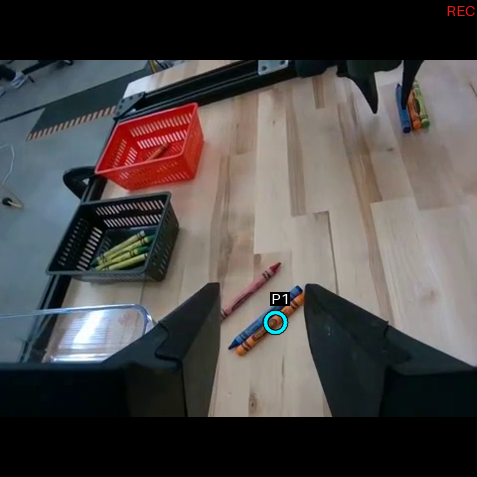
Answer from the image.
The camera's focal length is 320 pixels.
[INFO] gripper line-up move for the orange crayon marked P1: 3 cm to the right; 12 cm down.
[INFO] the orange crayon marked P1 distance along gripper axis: 17 cm.
